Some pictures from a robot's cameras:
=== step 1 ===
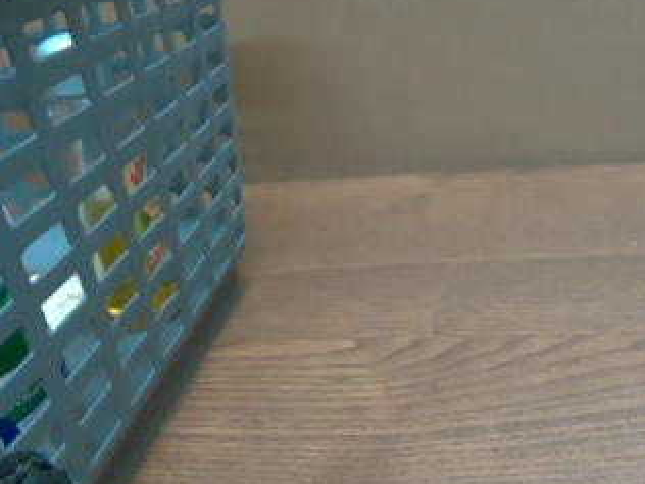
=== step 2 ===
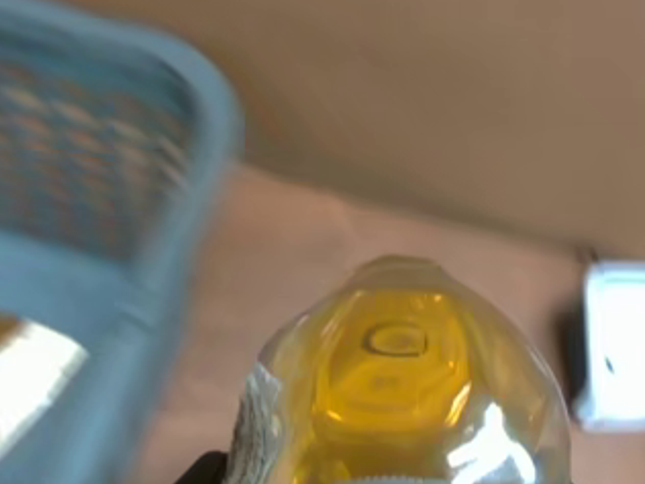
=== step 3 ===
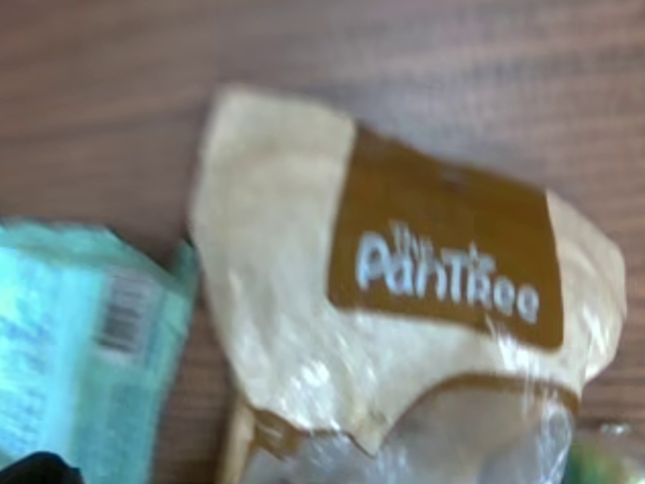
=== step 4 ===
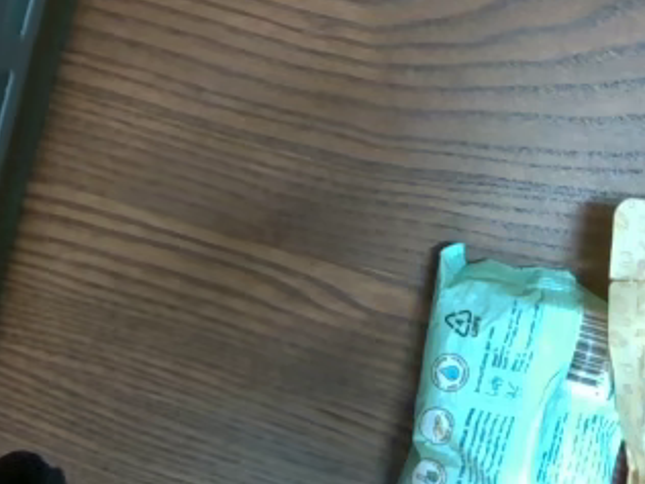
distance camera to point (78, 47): 262 mm.
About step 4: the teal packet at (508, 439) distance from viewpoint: 220 mm.
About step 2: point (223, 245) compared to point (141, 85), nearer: Point (141, 85).
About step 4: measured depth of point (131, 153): 261 mm.
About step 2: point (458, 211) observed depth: 684 mm.
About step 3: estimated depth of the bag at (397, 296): 184 mm.
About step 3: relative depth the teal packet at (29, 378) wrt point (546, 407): 35 mm.
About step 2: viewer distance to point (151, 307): 308 mm.
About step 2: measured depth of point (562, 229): 668 mm.
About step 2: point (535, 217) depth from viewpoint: 663 mm.
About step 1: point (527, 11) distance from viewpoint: 542 mm.
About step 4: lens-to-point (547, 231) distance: 239 mm.
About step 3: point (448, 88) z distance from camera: 236 mm.
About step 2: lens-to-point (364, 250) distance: 665 mm.
